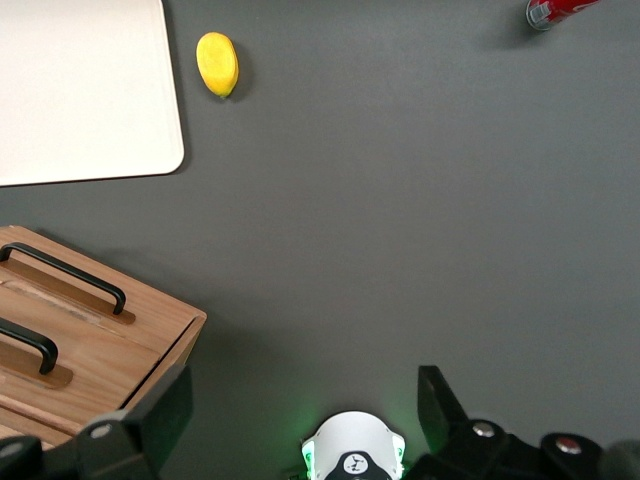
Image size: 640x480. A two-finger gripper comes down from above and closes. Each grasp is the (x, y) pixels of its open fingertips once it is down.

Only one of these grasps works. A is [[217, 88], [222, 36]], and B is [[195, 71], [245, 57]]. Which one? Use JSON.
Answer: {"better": "B", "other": "finger_hits_object"}

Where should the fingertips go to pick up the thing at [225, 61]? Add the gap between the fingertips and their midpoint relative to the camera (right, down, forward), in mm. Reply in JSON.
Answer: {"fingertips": [[197, 73], [245, 61]], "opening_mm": 73, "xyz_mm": [-151, -254, 560]}

